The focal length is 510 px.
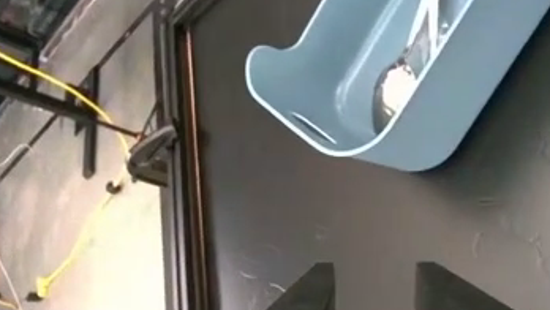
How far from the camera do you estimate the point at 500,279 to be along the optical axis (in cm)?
26.2

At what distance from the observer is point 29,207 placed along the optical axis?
3425 mm

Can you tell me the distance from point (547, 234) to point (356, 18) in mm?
200

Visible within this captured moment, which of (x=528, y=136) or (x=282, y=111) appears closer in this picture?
(x=528, y=136)

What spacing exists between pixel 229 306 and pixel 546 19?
1.016 feet

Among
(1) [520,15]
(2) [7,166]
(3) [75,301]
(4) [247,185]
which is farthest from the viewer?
(2) [7,166]

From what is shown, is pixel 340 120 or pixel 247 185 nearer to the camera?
pixel 340 120

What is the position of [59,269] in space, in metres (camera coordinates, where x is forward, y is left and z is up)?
(2.801, 1.141, -0.616)

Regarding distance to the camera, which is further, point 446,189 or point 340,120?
point 340,120

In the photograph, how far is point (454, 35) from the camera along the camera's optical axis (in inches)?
9.29

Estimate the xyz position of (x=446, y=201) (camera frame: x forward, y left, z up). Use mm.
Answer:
(301, -104, -28)

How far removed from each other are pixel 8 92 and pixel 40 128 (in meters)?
1.048

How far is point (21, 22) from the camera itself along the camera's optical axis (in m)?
3.770

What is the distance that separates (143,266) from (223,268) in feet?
6.110

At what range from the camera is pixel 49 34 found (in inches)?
152.22

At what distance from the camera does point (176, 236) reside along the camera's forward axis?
0.473 meters

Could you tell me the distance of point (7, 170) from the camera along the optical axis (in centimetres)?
398.4

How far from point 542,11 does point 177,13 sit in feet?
1.398

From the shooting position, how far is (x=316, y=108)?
370 millimetres

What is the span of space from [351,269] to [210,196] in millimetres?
186

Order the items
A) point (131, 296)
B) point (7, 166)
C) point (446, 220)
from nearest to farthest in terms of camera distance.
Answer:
point (446, 220), point (131, 296), point (7, 166)

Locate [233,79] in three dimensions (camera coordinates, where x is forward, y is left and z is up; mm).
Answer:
(515, 39, 72)

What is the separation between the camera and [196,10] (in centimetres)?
59.5
